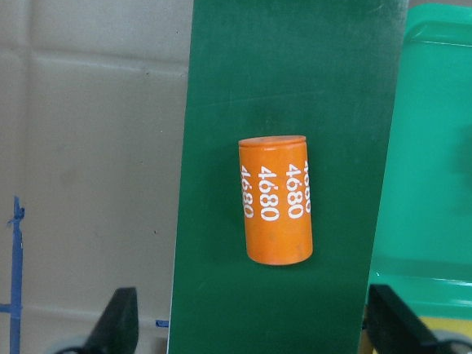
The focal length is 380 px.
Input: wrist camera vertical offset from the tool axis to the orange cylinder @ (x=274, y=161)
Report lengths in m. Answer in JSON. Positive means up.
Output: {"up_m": 0.049}
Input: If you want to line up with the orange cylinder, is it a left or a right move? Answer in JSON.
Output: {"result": "right"}
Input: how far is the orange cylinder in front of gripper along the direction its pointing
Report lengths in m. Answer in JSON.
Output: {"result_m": 0.084}
